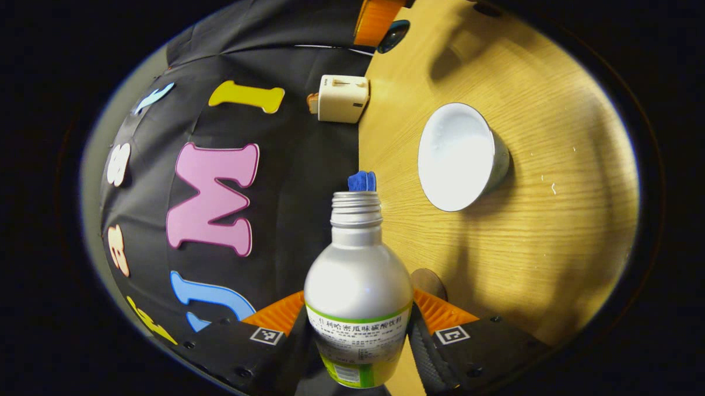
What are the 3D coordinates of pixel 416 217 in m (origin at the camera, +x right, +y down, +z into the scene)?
(0.085, 0.029, 0.235)

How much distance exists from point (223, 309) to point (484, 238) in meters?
0.63

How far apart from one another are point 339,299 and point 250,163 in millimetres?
506

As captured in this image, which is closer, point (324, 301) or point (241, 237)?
point (324, 301)

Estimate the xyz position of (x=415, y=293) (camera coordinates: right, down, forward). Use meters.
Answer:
(0.046, 0.080, 0.114)

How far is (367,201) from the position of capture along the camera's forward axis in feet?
0.32

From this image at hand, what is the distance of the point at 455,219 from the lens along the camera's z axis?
0.16 m

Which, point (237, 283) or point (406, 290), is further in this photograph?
point (237, 283)

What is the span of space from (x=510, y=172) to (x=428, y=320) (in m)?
0.13

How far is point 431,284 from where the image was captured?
0.17 m

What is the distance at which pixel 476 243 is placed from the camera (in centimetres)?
12.8

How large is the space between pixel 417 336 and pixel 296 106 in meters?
0.68

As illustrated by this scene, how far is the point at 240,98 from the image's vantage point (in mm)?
469

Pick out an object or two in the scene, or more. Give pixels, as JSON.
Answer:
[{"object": "table", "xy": [546, 234]}, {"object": "water bottle", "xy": [358, 293]}]

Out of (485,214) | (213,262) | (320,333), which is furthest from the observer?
(213,262)

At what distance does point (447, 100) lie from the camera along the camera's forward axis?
0.552ft

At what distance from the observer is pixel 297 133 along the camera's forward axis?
539mm

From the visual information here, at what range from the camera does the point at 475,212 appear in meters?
0.13
